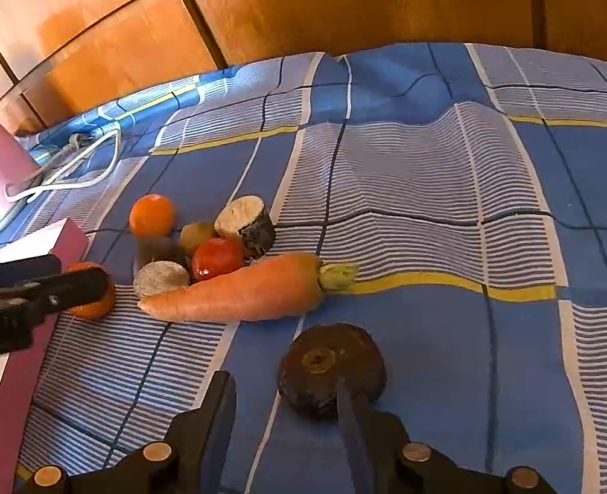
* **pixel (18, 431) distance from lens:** 6.4 inches
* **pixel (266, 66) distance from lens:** 15.2 inches
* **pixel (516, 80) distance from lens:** 10.3 inches
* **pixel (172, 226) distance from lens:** 10.3 inches
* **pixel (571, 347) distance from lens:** 5.0 inches
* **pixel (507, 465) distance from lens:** 4.1 inches
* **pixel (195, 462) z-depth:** 2.7 inches
